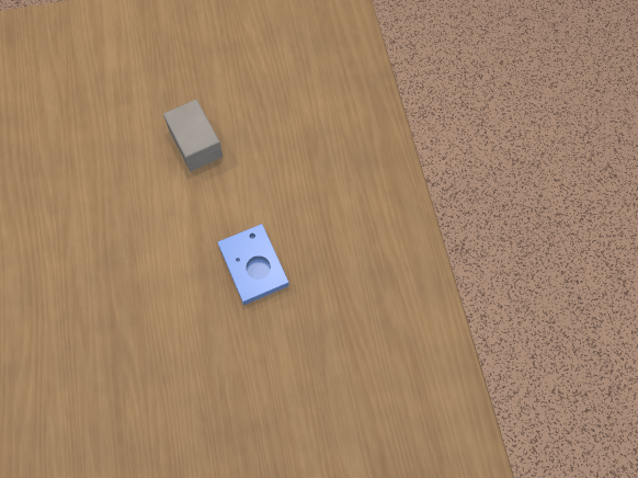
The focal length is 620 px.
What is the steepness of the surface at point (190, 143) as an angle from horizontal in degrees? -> 0°.
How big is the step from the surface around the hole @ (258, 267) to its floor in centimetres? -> 1.3 cm.
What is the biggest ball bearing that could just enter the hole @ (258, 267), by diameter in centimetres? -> 3.0 cm.
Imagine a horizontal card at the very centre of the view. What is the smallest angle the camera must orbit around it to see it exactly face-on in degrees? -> 20°.
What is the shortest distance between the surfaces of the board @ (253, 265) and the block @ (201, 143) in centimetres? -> 11.1 cm.
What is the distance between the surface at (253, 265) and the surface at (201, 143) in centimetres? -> 16.9 cm.
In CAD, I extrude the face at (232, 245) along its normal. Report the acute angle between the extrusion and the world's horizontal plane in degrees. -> 90°.
